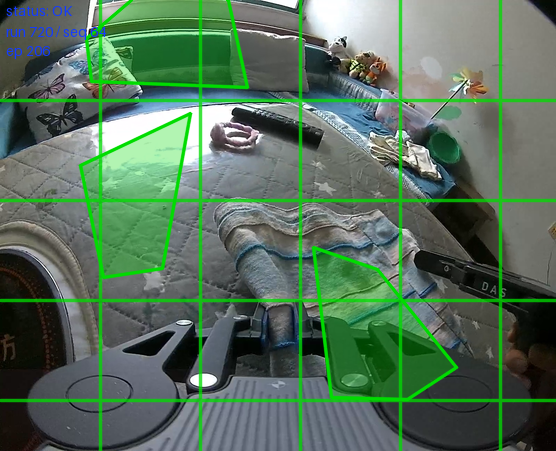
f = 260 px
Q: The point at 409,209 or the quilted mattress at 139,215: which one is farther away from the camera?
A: point at 409,209
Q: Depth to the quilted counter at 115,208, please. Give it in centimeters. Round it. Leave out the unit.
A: 23
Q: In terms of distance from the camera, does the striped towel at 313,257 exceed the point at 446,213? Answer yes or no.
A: no
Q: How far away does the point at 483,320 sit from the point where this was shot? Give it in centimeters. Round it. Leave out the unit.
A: 25
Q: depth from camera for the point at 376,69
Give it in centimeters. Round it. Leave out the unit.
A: 166
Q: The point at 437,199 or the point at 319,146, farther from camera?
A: point at 437,199
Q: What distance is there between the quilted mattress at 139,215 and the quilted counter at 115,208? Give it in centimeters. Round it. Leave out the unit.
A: 3
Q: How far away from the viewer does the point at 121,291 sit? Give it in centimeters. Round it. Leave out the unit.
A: 18
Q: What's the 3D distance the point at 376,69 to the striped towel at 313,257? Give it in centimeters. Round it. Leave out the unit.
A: 219
